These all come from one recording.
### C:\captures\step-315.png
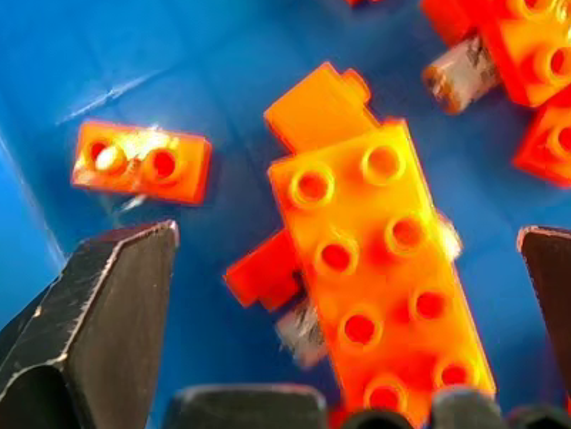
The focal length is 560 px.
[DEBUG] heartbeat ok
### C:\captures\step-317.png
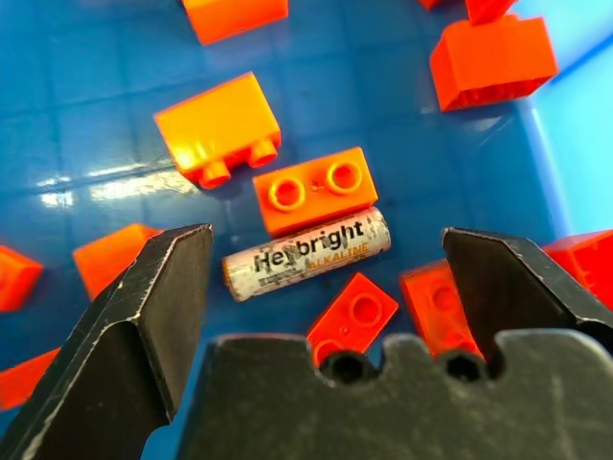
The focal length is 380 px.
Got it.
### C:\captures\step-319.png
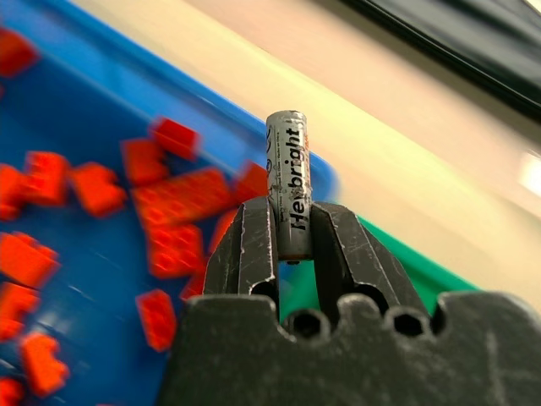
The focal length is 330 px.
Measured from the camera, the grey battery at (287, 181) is 11.2cm away.
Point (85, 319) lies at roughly 19.7cm from the camera.
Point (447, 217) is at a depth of 28.8cm.
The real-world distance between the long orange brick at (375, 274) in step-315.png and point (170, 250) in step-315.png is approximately 4.0cm.
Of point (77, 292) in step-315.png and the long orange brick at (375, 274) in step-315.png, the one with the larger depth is the long orange brick at (375, 274) in step-315.png.
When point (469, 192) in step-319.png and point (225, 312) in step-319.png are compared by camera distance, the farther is point (469, 192) in step-319.png.
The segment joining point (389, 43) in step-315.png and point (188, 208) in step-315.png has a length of 6.6cm.
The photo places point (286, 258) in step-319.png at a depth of 10.1cm.
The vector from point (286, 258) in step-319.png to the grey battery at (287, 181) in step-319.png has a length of 2.6cm.
